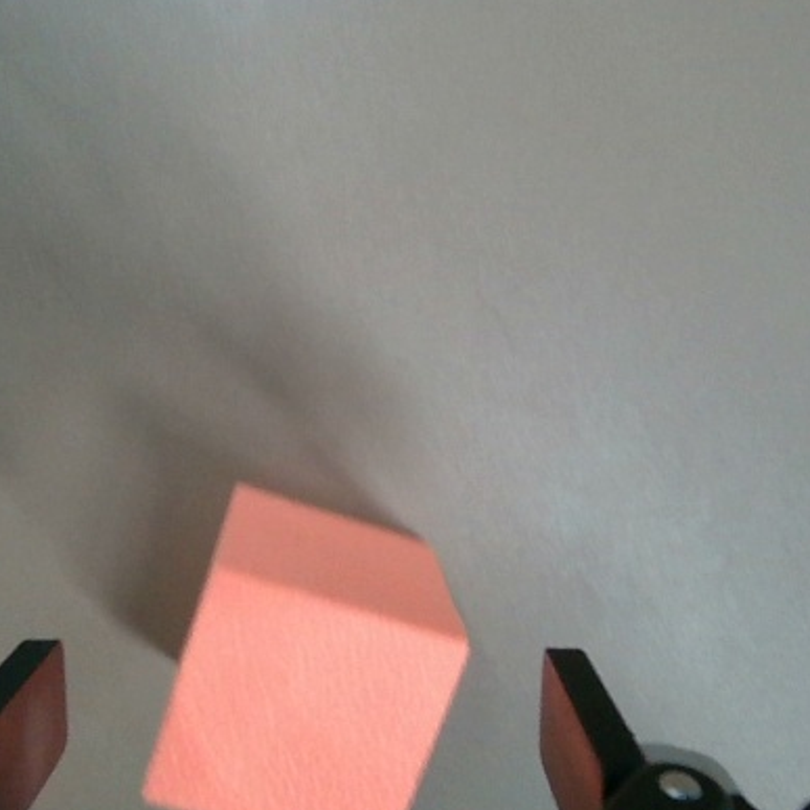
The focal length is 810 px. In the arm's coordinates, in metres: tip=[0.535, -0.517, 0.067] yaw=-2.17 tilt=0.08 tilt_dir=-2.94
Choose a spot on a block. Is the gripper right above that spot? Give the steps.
Block: pixel (323, 656)
Spot straight below the gripper: (305, 661)
Error right in the picture ≈ 0.004 m
Error up in the picture ≈ 0.001 m
Picture right, in the arm's axes = (cos(yaw), sin(yaw)) = (cos(-2.17), sin(-2.17)) = (-0.564, -0.826)
Picture up, in the arm's axes = (-sin(yaw), cos(yaw)) = (0.826, -0.564)
Move = error right × picture right + error up × picture up = 0.004 × (-0.564, -0.826) + 0.001 × (0.826, -0.564) = (-0.001, -0.004) m
Target = tip + move = (0.535, -0.517) + (-0.001, -0.004) = (0.534, -0.521) m
Length of the move = √((-0.001)² + (-0.004)²) = 0.004 m
Lined up (within 0.02 m)? 0.004 < 0.02, so yes
